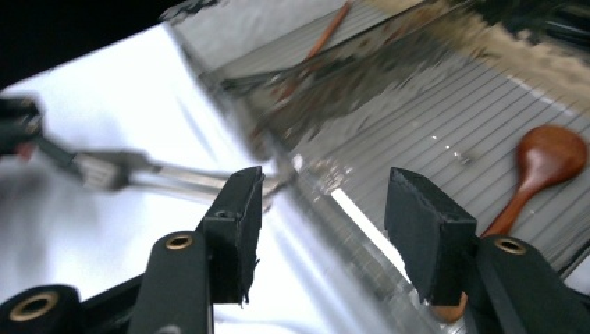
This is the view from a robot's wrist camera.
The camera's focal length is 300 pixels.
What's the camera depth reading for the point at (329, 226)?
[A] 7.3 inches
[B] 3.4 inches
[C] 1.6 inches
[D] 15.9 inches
[A]

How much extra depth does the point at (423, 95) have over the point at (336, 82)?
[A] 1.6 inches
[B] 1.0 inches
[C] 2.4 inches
[C]

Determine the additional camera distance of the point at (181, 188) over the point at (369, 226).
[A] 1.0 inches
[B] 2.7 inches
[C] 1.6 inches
[C]

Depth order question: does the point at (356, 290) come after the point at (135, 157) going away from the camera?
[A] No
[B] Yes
[A]

